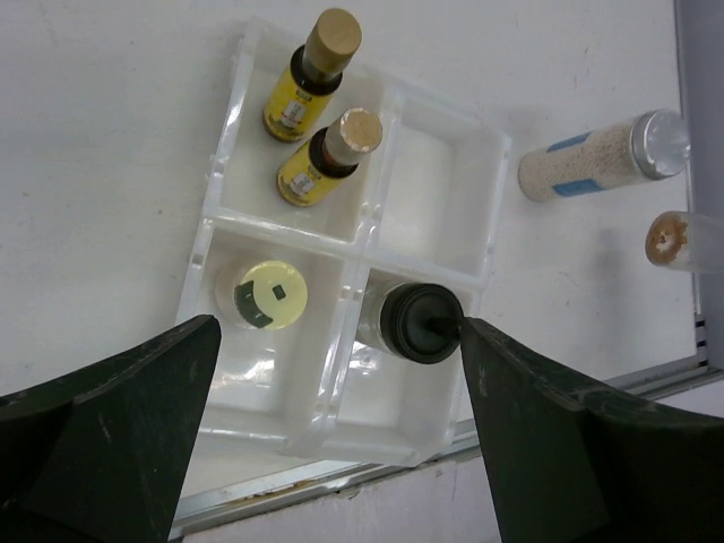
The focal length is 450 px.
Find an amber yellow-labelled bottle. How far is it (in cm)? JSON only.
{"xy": [310, 79], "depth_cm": 29.4}
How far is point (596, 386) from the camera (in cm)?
8.7
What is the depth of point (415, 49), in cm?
45.0
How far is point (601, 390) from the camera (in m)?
0.09
